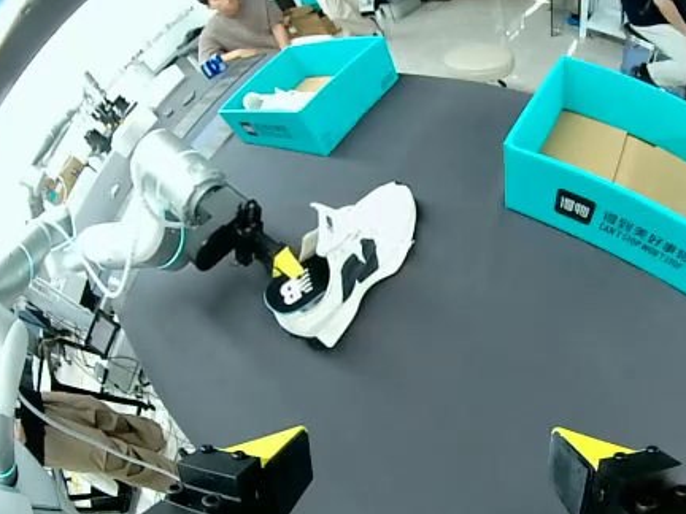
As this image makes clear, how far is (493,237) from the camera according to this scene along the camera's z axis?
1.549 ft

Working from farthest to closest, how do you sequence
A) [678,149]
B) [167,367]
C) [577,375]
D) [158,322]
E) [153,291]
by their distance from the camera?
[153,291] → [158,322] → [167,367] → [678,149] → [577,375]

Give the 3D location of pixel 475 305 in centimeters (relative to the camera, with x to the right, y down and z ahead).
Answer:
(18.5, 6.6, 43.7)

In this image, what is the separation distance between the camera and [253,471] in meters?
0.070

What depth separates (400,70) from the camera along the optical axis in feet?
7.174

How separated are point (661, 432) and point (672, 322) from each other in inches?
6.37

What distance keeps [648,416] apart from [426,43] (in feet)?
9.350

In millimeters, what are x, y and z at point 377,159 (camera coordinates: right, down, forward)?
(61, -198, 654)

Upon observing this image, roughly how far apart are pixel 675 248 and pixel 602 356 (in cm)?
18.2

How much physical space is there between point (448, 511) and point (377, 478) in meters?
0.111

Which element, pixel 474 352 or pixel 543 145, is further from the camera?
pixel 543 145

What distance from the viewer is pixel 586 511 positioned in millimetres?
56

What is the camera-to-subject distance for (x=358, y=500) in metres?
0.383

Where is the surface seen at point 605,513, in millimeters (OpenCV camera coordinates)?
(64, 66, 46)

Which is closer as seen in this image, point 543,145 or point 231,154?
point 543,145

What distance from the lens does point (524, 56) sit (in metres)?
1.811

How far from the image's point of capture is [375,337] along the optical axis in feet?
1.583

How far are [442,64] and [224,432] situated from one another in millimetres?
2450

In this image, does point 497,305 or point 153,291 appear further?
point 153,291

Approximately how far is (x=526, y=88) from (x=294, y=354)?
2012 millimetres

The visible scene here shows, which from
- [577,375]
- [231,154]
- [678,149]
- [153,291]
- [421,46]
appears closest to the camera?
[577,375]

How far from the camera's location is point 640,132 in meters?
0.415

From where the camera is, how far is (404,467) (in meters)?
0.379
